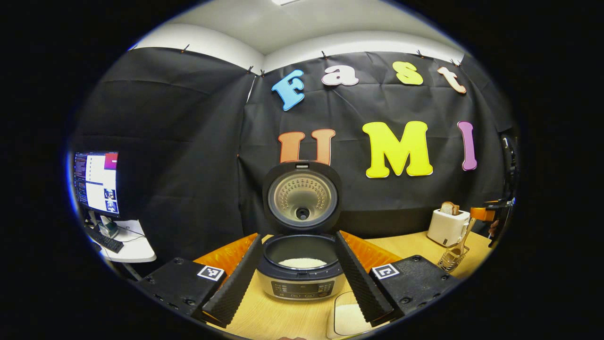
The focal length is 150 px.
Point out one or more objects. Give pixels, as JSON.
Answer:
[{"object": "rice cooker", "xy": [302, 264]}]

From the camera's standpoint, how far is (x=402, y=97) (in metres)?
0.54

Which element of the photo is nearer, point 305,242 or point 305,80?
point 305,242

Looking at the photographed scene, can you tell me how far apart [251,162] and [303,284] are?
2.396 ft

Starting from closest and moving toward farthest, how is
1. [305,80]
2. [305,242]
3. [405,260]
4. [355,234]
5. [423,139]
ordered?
1. [405,260]
2. [305,242]
3. [423,139]
4. [355,234]
5. [305,80]

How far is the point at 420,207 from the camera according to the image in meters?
0.51

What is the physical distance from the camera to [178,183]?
0.57m

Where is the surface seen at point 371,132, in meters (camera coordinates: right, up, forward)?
(0.317, 0.203, 0.611)

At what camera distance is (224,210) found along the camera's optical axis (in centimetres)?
73.6

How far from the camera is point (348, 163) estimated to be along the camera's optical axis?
0.65 metres

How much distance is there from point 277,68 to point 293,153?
0.86 m

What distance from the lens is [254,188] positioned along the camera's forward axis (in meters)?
0.81

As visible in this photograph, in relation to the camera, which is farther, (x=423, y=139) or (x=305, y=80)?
(x=305, y=80)

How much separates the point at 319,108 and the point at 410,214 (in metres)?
0.77

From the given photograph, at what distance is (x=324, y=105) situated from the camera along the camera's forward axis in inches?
29.06

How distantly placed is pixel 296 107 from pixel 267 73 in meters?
0.55

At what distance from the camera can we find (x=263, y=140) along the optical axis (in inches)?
32.17

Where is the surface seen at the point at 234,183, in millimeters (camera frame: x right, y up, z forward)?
(-390, -77, 803)
